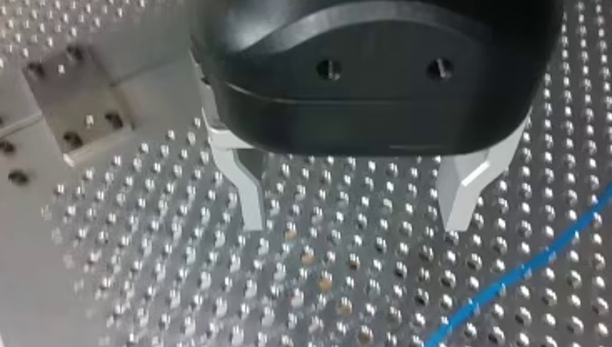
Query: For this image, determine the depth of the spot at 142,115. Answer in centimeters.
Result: 37.0 cm
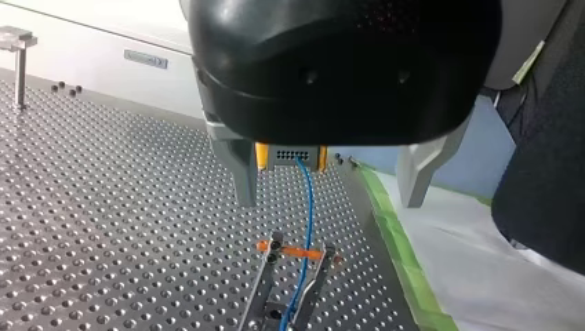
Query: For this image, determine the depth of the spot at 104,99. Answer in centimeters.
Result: 75.1 cm
